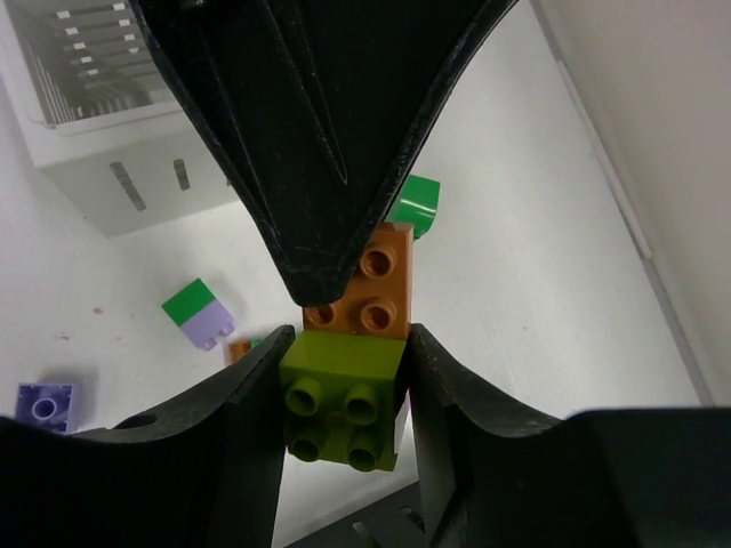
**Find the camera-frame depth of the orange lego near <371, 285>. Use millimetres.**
Approximately 126 millimetres

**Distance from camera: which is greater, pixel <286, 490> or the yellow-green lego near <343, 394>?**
Pixel <286, 490>

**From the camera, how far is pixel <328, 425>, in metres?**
Approximately 0.120 metres

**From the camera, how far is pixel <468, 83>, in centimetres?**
Approximately 45.1 centimetres

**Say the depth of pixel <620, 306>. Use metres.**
Approximately 0.447 metres

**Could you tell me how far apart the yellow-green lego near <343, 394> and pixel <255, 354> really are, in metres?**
Approximately 0.025 metres

